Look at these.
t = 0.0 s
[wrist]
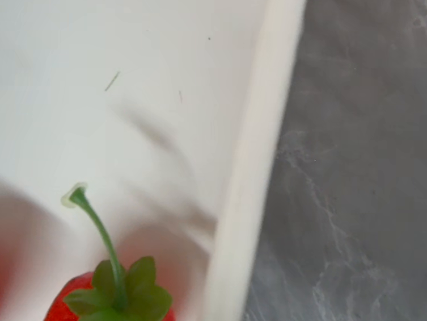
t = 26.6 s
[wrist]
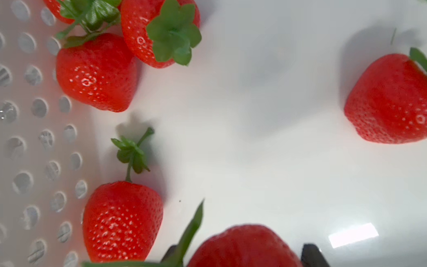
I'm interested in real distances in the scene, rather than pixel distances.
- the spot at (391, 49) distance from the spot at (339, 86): 0.03 m
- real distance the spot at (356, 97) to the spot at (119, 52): 0.12 m
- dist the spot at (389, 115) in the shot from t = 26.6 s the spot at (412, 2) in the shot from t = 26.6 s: 0.06 m
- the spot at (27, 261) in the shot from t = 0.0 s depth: 0.16 m
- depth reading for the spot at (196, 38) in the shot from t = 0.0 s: 0.14 m
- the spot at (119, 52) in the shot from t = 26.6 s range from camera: 0.14 m
